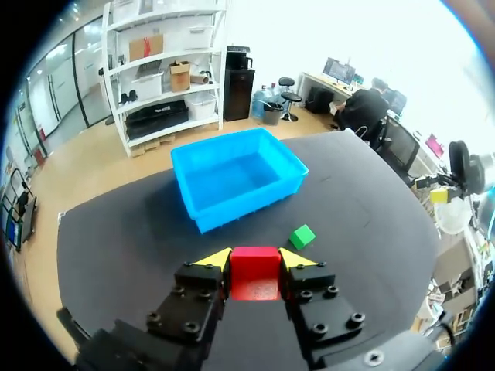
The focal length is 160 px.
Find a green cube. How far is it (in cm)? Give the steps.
Location: (302, 236)
Endpoints: (291, 244), (311, 230)
Size in pixels = √((311 − 291)² + (244 − 230)²) = 24 px
True size ≈ 4.2 cm
Depth = focal length × true size ÷ size in pixels = 160 × 4.2 ÷ 24 = 28.0 cm
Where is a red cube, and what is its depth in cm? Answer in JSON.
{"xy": [254, 272], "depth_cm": 9.1}
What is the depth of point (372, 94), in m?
1.181
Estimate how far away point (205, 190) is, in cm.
32.1
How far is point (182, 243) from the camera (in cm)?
25.0
